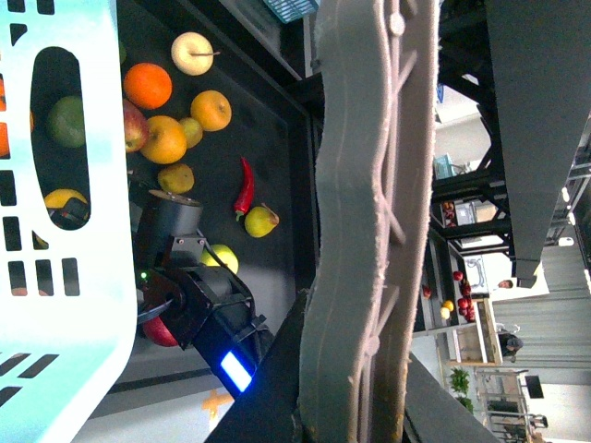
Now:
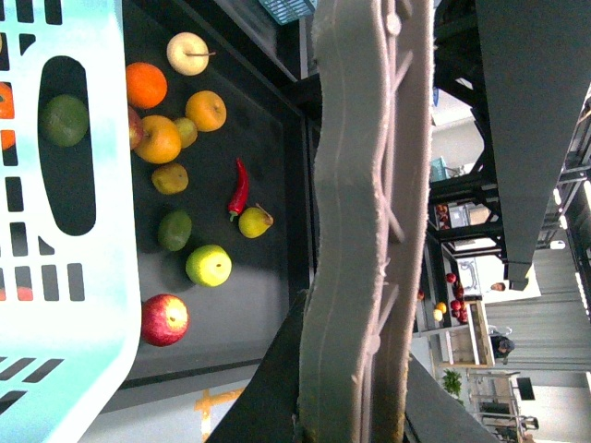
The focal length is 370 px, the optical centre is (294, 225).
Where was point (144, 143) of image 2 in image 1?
[150, 144]
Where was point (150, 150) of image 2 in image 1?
[155, 151]
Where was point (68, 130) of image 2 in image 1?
[74, 131]
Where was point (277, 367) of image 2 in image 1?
on the gripper
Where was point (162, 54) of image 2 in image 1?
[167, 55]
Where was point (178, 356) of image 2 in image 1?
[185, 356]
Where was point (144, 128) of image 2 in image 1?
[149, 129]
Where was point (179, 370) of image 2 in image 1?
[186, 370]
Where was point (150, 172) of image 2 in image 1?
[156, 172]
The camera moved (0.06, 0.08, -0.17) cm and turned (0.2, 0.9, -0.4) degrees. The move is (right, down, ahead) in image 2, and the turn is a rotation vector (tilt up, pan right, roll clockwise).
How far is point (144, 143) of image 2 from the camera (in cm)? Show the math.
In image 1: (150, 144)
Lens distortion: small
Corrected for the turn = (150, 144) rotated by (-0.2, -0.9, 0.4) degrees = (144, 144)
Parallax in y = 144 − 143 = 1 px, too small to triangulate
Depth by eye ≈ 59.7 cm
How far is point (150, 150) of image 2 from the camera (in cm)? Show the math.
In image 1: (155, 151)
Lens distortion: small
Corrected for the turn = (155, 151) rotated by (-0.2, -0.9, 0.4) degrees = (149, 151)
Parallax in x = 149 − 150 = -1 px, too small to triangulate
Depth by eye ≈ 60.5 cm
